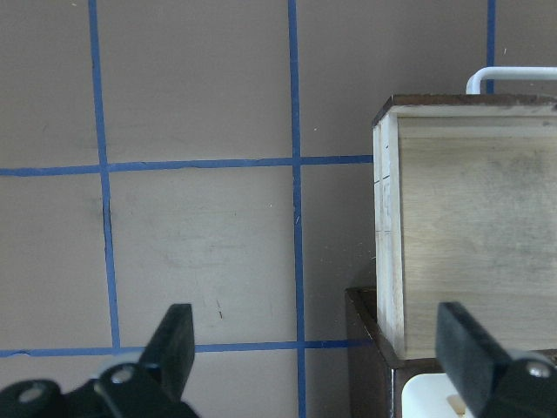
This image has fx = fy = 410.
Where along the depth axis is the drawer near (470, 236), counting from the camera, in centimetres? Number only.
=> 39.8
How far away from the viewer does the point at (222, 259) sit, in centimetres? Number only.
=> 51.7
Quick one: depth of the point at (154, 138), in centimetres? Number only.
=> 50.3
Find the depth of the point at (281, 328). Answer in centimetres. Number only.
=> 52.5
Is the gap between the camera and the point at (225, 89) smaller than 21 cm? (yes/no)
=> No
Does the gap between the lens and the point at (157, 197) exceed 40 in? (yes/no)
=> No
